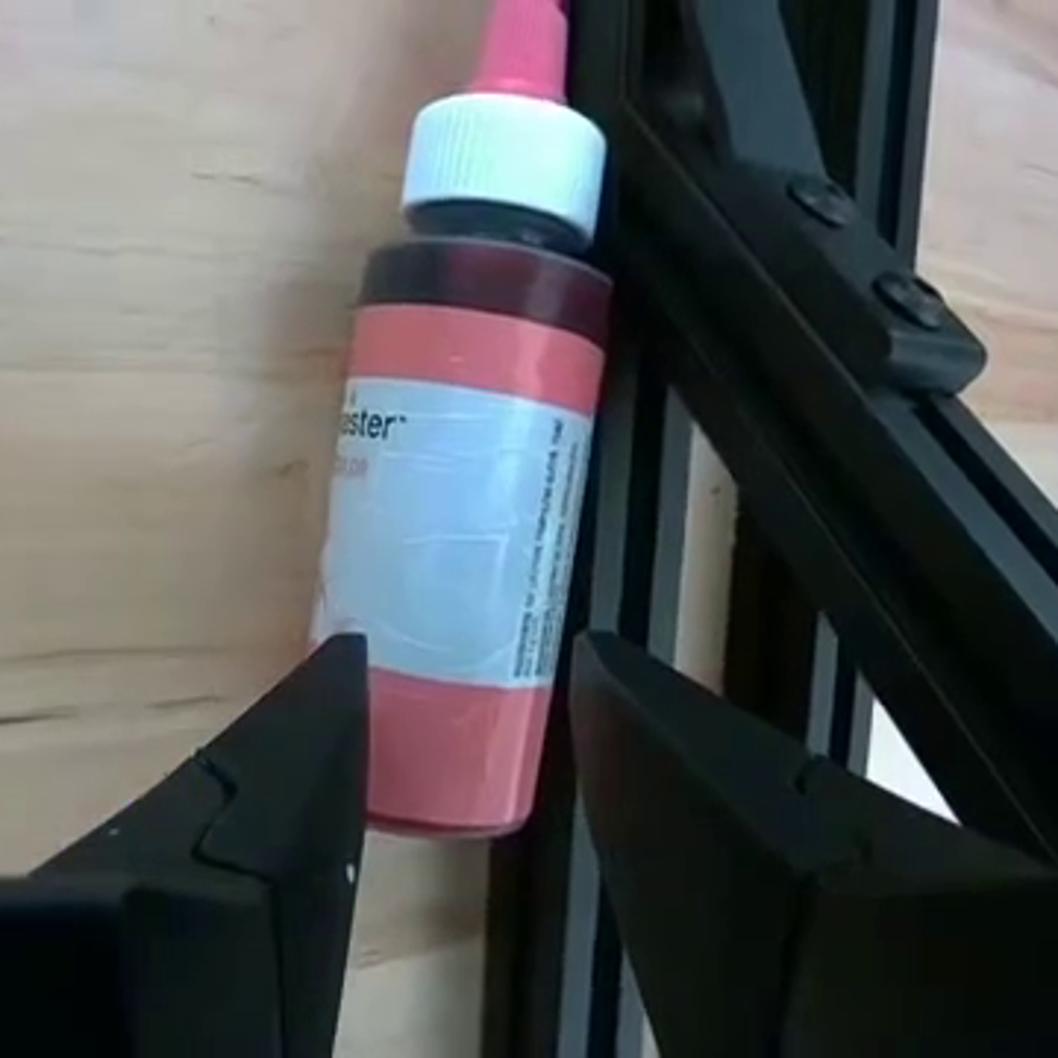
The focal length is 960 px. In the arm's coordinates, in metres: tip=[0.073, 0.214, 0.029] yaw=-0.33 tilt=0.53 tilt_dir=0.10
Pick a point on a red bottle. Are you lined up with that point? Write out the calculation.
Red bottle: pixel (471, 527)
Going straight down, the gripper lands at: (418, 655)
Gap right in the picture ≈ 0.007 m
Gap up in the picture ≈ 0.015 m
Picture right, in the arm's axes = (cos(yaw), sin(yaw)) = (cos(-0.33), sin(-0.33)) = (0.946, -0.324)
Picture up, in the arm's axes = (-sin(yaw), cos(yaw)) = (0.324, 0.946)
Move = gap right * picture right + gap up * picture up = 0.007 * (0.946, -0.324) + 0.015 * (0.324, 0.946) = (0.011, 0.012) m
Goal = tip + move = (0.073, 0.214) + (0.011, 0.012) = (0.084, 0.226) m
Distance to move = sqrt(0.011^2 + 0.012^2) = 0.016 m
Lined up (within 0.02 m)? 0.016 < 0.02, so yes
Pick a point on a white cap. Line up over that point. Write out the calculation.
White cap: pixel (504, 154)
Going straight down, the gripper lands at: (418, 655)
Gap right in the picture ≈ 0.020 m
Gap up in the picture ≈ 0.066 m
Picture right, in the arm's axes = (cos(yaw), sin(yaw)) = (cos(-0.33), sin(-0.33)) = (0.946, -0.324)
Picture up, in the arm's axes = (-sin(yaw), cos(yaw)) = (0.324, 0.946)
Move = gap right * picture right + gap up * picture up = 0.020 * (0.946, -0.324) + 0.066 * (0.324, 0.946) = (0.040, 0.056) m
Goal = tip + move = (0.073, 0.214) + (0.040, 0.056) = (0.113, 0.270) m
Distance to move = sqrt(0.040^2 + 0.056^2) = 0.069 m
Lined up before moving (within 0.02 m)? 0.069 >= 0.02, so no
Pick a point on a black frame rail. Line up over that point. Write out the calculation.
Black frame rail: pixel (759, 351)
Going straight down, the gripper lands at: (418, 655)
Gap right in the picture ≈ 0.040 m
Gap up in the picture ≈ 0.039 m
Picture right, in the arm's axes = (cos(yaw), sin(yaw)) = (cos(-0.33), sin(-0.33)) = (0.946, -0.324)
Picture up, in the arm's axes = (-sin(yaw), cos(yaw)) = (0.324, 0.946)
Move = gap right * picture right + gap up * picture up = 0.040 * (0.946, -0.324) + 0.039 * (0.324, 0.946) = (0.050, 0.024) m
Goal = tip + move = (0.073, 0.214) + (0.050, 0.024) = (0.123, 0.238) m
Distance to move = sqrt(0.050^2 + 0.024^2) = 0.055 m
Lined up before moving (within 0.02 m)? 0.055 >= 0.02, so no
